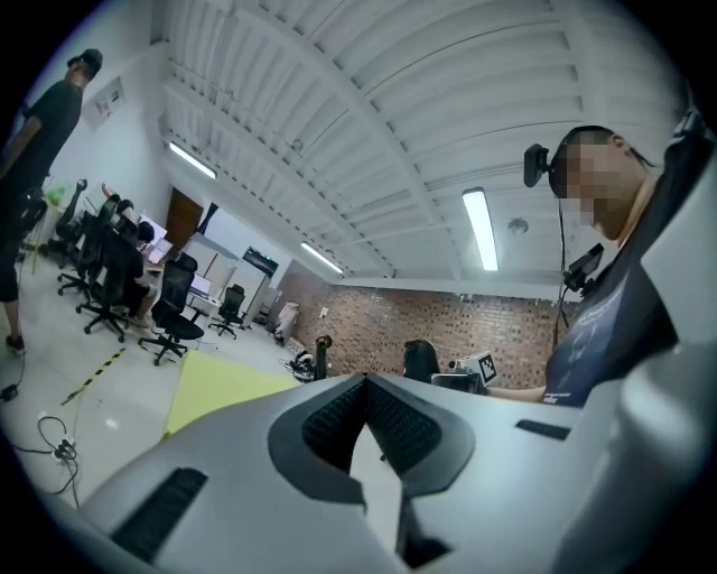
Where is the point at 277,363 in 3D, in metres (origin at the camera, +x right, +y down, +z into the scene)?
(-1.816, 1.635, 3.213)

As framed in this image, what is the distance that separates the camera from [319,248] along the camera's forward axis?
13.981 feet

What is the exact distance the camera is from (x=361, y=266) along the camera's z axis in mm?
4359

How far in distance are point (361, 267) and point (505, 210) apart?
3412 mm

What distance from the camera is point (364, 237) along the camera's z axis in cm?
308.4

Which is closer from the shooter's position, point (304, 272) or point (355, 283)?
point (355, 283)

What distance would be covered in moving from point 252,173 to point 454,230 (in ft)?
11.454

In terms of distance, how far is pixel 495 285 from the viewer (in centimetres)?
223.2

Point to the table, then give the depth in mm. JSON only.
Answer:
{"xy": [219, 387], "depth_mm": 510}

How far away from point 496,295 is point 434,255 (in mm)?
1209

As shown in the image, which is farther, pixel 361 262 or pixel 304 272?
pixel 304 272

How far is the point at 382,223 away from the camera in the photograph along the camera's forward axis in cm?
257.1

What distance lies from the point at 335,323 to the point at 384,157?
371.5 cm

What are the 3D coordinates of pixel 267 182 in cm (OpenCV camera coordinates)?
(-171.4, -189.6, 252.9)

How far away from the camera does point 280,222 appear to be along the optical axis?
349.7cm

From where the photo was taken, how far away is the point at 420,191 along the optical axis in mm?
1627

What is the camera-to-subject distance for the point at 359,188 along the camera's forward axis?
6.889 feet

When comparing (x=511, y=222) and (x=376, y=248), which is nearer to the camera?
(x=511, y=222)
